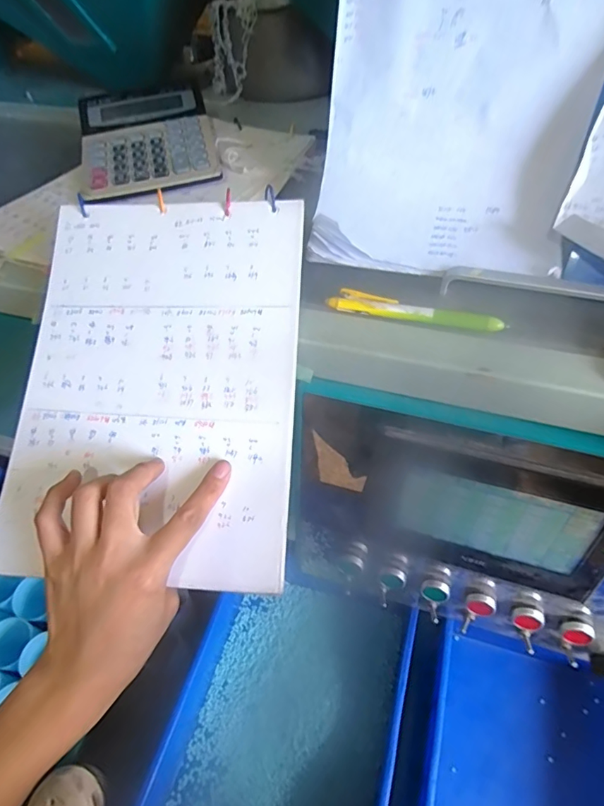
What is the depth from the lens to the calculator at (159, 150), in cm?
53.4
